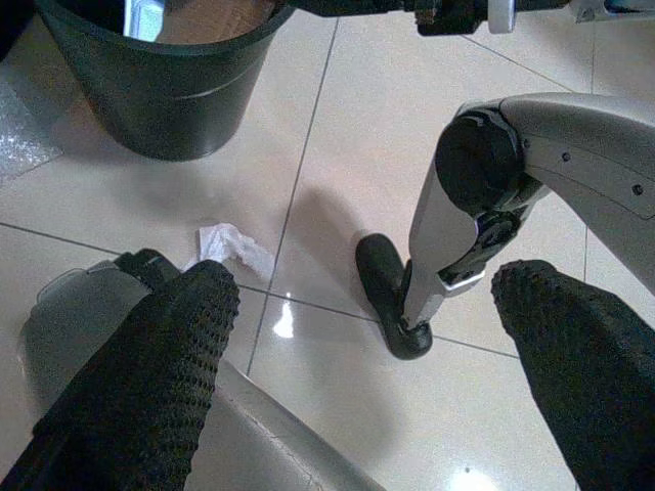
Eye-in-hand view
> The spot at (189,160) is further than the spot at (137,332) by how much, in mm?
514
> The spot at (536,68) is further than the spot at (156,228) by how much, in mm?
273
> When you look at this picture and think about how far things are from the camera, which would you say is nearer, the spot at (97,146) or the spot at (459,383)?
spot at (97,146)
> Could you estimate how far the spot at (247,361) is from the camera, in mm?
563
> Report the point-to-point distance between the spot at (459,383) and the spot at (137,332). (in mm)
649
